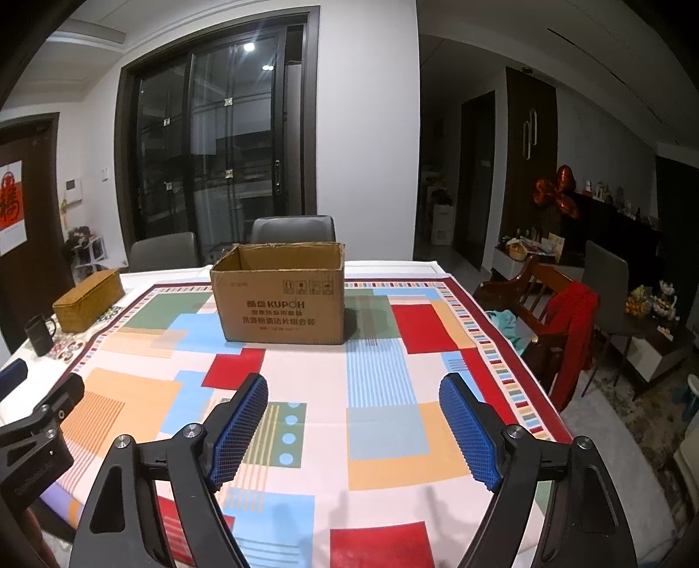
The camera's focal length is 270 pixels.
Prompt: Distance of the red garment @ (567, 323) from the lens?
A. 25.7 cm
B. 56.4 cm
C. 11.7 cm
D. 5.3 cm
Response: B. 56.4 cm

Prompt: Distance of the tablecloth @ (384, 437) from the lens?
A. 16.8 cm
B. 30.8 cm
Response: B. 30.8 cm

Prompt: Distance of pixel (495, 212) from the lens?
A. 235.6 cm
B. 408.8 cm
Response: A. 235.6 cm

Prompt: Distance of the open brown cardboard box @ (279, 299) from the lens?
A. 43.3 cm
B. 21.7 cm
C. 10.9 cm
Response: A. 43.3 cm

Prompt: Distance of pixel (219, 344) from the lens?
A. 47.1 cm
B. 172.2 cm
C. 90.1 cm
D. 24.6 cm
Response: A. 47.1 cm

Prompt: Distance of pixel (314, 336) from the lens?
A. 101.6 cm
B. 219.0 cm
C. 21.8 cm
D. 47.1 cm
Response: D. 47.1 cm

